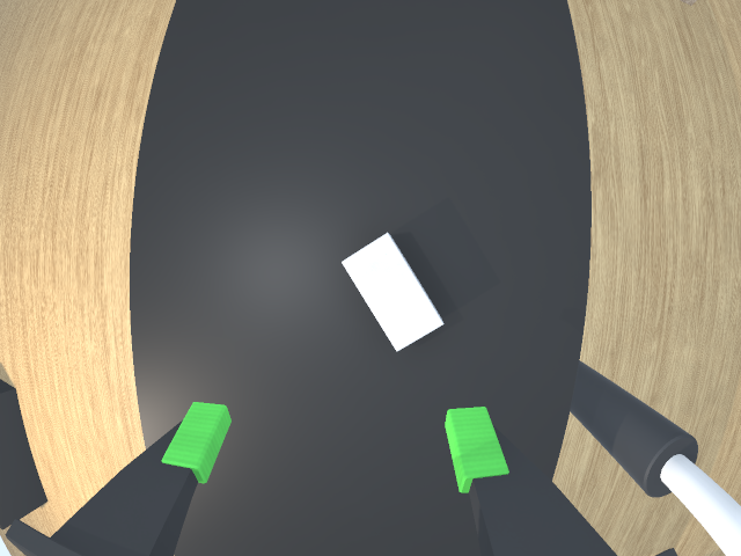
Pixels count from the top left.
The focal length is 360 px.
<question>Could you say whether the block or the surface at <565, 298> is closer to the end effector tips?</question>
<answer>block</answer>
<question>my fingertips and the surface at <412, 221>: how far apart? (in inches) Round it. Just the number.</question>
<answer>10</answer>
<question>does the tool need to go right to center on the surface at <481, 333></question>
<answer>Yes.</answer>
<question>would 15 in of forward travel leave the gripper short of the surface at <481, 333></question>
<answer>No.</answer>
